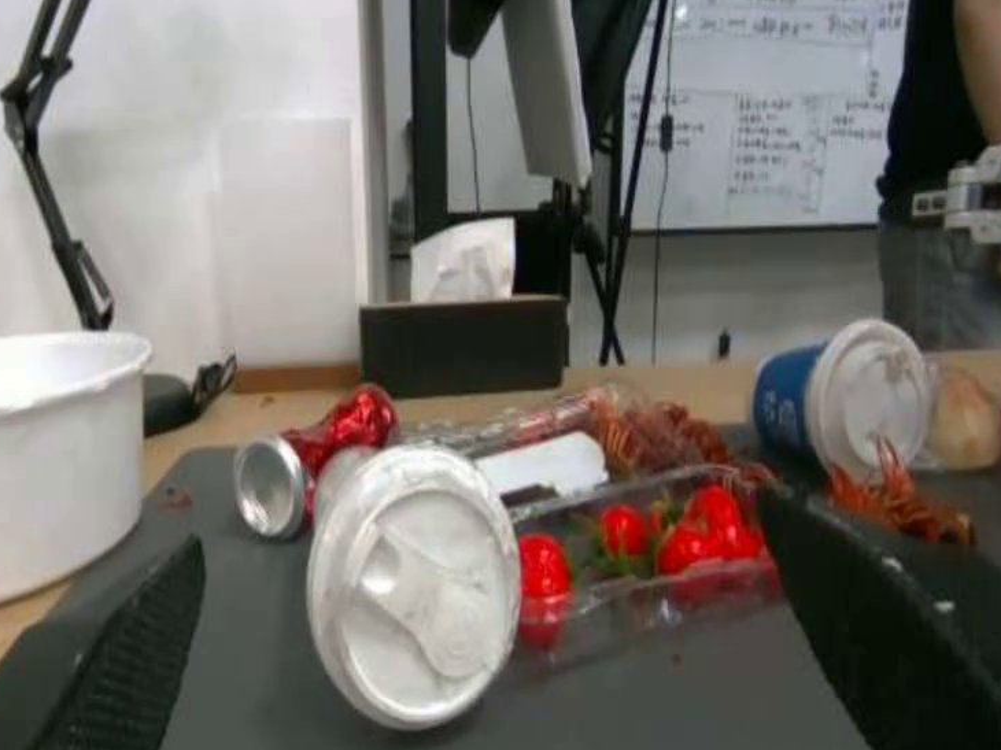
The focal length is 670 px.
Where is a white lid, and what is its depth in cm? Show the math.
Position in the image: (414, 579)
Edge pixels: (307, 587), (519, 587)
Size in pixels = 519 - 307 = 212 px
Real size ≈ 8.5 cm
Depth = focal length · real size / size in pixels = 670 · 8.5 / 212 = 26.9 cm
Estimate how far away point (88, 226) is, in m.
0.813
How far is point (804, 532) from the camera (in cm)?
10.5
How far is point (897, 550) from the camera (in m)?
0.090
